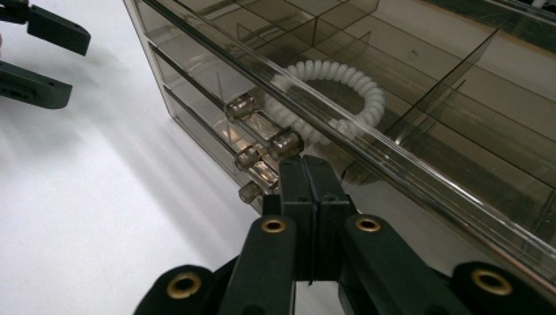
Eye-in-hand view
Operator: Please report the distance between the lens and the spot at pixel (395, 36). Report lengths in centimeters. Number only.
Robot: 19.3
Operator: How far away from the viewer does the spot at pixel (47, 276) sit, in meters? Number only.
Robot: 0.160
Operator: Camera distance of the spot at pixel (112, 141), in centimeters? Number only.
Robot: 21.5
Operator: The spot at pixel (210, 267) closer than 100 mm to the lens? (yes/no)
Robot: No
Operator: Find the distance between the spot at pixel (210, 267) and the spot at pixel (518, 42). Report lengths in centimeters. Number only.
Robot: 20.8
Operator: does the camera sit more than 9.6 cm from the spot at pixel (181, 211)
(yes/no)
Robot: Yes
